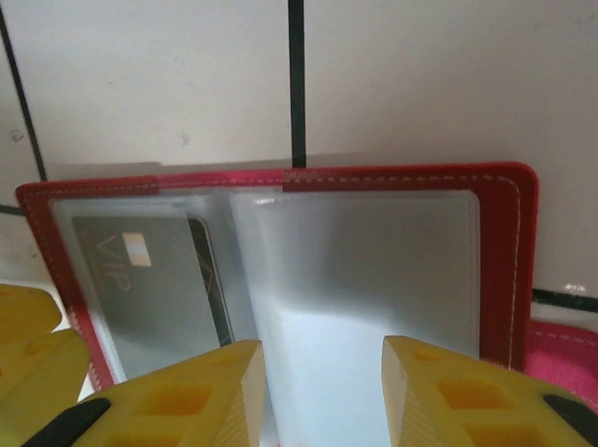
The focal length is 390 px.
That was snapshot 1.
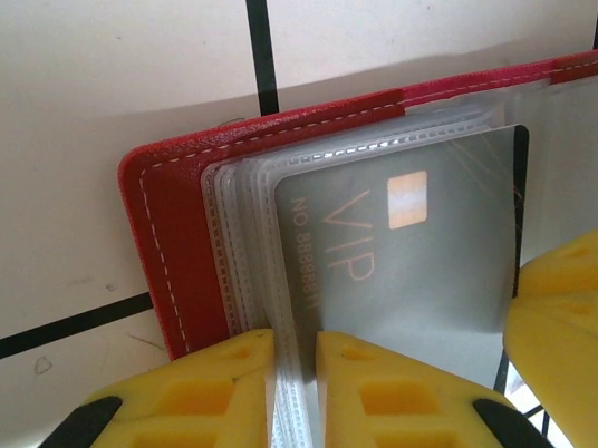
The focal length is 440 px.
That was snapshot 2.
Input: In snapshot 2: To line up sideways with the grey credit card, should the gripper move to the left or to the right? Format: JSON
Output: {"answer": "right"}
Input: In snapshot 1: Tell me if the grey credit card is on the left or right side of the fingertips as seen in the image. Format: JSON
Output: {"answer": "left"}
